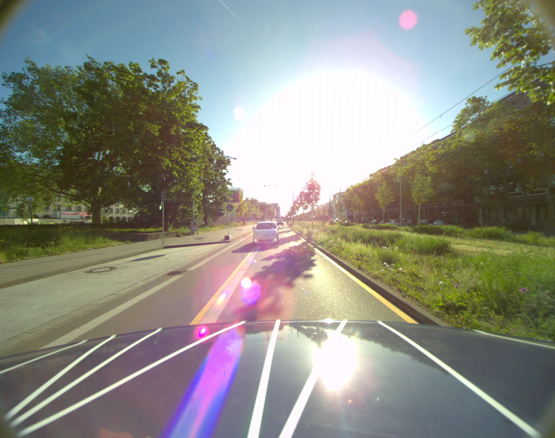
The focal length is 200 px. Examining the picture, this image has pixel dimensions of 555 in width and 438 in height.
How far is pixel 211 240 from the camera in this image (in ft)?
51.7

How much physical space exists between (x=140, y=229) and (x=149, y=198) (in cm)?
511

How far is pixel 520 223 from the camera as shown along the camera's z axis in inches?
1153

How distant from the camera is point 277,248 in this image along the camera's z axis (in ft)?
37.5

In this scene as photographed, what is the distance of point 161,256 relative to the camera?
31.8 feet

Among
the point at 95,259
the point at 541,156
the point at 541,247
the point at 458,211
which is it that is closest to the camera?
the point at 95,259

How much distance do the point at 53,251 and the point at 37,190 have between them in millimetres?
24447

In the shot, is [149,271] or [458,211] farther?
[458,211]

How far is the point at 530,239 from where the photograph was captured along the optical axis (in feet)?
34.7

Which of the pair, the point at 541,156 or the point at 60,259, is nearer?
the point at 60,259

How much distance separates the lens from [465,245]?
371 inches

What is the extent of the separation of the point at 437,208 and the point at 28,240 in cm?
6359

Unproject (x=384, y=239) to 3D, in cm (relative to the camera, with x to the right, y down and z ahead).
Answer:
(526, 103, 969)

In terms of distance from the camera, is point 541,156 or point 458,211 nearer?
point 541,156

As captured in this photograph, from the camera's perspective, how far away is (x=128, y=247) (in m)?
11.4

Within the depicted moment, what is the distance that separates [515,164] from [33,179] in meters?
58.1

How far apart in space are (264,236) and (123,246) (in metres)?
8.26

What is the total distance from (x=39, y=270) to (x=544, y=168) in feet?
148

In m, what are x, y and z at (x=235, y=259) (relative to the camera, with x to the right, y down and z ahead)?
(-1.87, 1.80, 8.72)

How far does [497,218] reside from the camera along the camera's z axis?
32.7 meters

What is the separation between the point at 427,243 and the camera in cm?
697

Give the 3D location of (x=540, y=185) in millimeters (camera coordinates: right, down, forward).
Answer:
(37397, -4723, 27866)

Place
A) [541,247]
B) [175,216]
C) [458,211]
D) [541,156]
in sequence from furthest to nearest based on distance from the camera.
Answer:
[458,211], [541,156], [175,216], [541,247]
